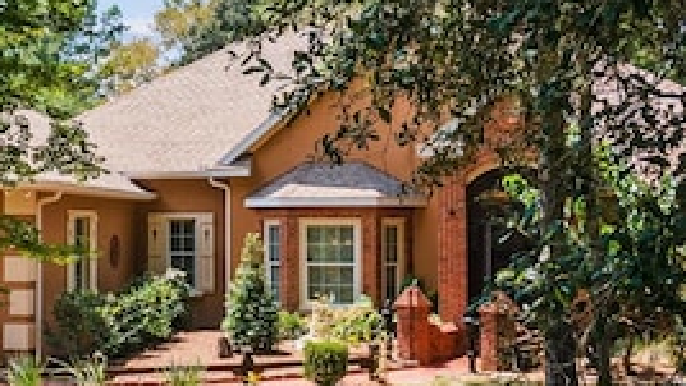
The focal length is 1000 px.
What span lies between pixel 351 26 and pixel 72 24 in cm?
458

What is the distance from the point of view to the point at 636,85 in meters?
4.54

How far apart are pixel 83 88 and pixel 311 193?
962cm

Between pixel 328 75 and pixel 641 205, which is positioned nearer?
pixel 641 205

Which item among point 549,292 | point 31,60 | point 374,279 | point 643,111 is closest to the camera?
point 549,292

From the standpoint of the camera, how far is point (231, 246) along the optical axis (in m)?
20.8

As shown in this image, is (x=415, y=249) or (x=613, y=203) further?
(x=415, y=249)

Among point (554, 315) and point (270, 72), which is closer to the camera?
point (554, 315)

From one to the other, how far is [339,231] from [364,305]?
1825mm

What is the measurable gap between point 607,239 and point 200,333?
17.5 meters

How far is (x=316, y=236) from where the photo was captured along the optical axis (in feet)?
65.1

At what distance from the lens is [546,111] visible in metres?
4.33

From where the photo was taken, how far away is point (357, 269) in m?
19.6

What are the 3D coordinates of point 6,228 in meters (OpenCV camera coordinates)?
(-3.45, 0.37, 9.90)

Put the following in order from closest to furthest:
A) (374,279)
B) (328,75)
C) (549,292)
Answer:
(549,292) → (328,75) → (374,279)

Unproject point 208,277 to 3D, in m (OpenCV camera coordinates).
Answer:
(-2.90, 1.81, 21.31)

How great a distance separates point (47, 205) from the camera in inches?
676

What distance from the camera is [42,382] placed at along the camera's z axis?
50.4ft

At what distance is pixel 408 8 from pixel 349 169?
15.3 metres

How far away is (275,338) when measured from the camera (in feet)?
58.6

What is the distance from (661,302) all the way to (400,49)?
2.80m

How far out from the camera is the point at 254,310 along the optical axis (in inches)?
689

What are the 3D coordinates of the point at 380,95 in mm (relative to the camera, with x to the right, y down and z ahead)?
(217, -607, 6353)
